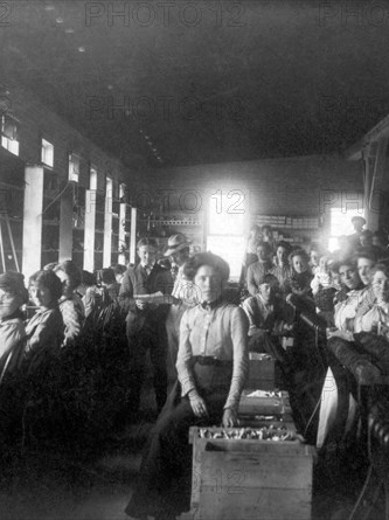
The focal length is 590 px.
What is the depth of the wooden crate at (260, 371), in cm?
405.1
